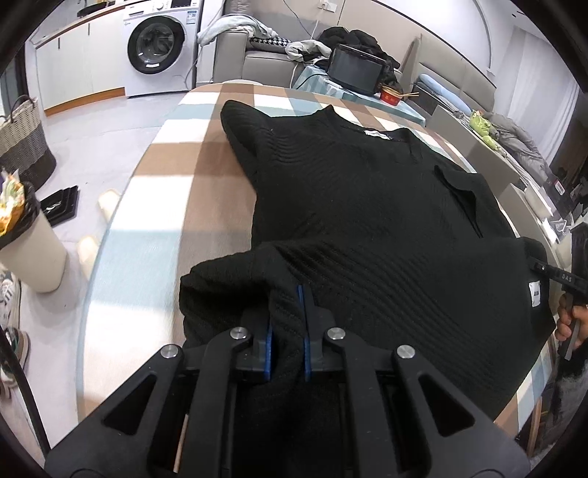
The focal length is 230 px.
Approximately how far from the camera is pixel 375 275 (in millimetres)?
144

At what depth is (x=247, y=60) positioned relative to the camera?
1.127 m

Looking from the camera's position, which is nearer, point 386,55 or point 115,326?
point 115,326

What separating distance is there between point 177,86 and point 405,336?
1.874 m

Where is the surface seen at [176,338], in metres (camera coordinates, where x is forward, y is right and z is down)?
(0.109, -0.062, 0.060)

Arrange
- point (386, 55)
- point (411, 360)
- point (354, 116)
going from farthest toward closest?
1. point (386, 55)
2. point (354, 116)
3. point (411, 360)

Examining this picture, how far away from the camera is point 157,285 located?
125 mm

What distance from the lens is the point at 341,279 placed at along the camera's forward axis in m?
0.136

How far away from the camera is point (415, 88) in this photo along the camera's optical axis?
180.4 cm

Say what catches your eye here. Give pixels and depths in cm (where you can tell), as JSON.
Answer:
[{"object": "bin", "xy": [25, 238]}, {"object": "black knit sweater", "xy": [360, 205], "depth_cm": 18.2}, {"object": "woven basket", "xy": [21, 143]}, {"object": "checked tablecloth", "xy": [161, 191], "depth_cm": 17.3}]

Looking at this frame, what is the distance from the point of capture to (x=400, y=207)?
0.195 metres

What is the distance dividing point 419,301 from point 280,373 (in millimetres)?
119

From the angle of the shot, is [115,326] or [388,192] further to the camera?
[388,192]

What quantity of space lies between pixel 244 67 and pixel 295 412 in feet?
5.227

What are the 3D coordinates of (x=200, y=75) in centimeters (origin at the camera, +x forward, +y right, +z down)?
(131.1, -63.7, -116.3)

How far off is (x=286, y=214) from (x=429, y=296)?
12.7cm

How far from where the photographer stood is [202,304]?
0.110 metres

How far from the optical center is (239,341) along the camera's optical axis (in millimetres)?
73
